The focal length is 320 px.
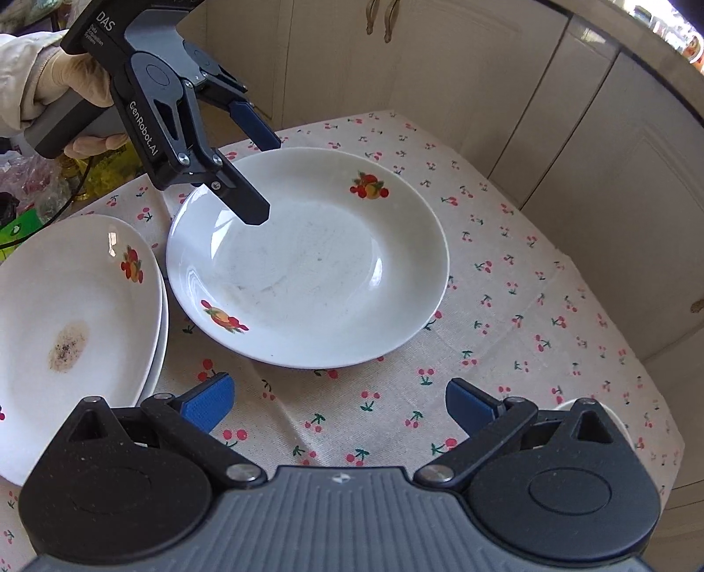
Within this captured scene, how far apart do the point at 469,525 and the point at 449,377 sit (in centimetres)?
16.3

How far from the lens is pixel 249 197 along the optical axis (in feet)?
0.561

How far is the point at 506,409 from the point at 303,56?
102.0 centimetres

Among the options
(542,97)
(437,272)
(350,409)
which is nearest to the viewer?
(350,409)

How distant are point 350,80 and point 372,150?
54.7cm

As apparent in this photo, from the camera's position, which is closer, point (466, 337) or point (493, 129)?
point (466, 337)

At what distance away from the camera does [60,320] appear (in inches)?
6.62

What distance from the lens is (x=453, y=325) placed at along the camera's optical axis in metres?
0.217

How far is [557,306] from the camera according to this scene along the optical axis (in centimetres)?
24.1

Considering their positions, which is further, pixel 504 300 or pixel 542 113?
pixel 542 113

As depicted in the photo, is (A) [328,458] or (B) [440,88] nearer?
(A) [328,458]

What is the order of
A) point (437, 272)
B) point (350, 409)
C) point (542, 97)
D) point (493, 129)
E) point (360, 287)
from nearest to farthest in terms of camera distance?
point (350, 409) < point (437, 272) < point (360, 287) < point (542, 97) < point (493, 129)

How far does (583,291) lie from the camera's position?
25.6 cm

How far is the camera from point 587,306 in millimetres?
248

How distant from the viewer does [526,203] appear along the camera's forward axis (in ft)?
1.650

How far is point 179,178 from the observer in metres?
0.129

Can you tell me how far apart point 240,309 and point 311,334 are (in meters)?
0.047

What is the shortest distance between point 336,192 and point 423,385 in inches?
6.34

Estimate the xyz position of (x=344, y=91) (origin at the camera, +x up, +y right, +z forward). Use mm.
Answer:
(542, 9, 723)

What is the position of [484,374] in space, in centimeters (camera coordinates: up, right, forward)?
(-4.8, 9.5, 20.0)

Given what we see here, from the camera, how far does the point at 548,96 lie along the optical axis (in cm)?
36.0

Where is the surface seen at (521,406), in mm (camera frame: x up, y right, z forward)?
(-31, 53, 83)

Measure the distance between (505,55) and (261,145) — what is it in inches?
17.83
